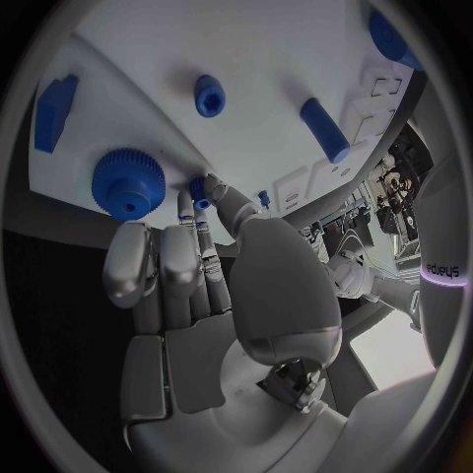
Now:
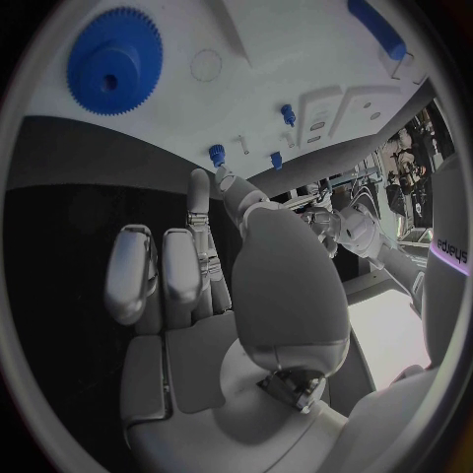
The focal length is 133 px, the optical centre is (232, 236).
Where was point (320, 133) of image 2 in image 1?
[296, 200]
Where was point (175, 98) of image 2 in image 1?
[174, 203]
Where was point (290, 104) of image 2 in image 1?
[265, 190]
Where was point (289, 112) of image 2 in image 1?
[264, 197]
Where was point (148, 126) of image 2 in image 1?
[153, 219]
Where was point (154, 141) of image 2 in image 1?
[158, 227]
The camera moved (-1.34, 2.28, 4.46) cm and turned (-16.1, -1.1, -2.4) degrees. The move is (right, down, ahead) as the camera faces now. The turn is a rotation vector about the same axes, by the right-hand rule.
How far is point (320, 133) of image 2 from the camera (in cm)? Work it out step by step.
Same point in image 1: (296, 200)
Lens distortion: too large to triangulate
Depth by eye ≈ 16.6 cm
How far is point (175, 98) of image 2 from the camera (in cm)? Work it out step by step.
Same point in image 1: (174, 203)
Lens distortion: too large to triangulate
Depth by eye ≈ 8.4 cm
